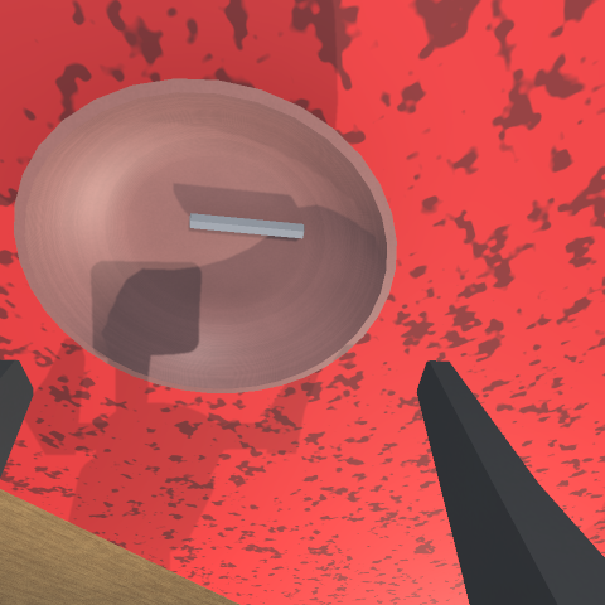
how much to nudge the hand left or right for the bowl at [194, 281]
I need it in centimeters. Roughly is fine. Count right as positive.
-2
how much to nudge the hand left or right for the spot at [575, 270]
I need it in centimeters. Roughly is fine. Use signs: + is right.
13
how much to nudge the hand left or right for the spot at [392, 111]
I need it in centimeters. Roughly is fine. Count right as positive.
5
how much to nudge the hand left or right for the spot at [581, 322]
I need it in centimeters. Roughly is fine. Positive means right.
15
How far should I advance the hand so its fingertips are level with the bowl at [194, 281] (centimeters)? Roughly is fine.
6
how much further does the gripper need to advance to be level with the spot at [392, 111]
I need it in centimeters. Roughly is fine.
6
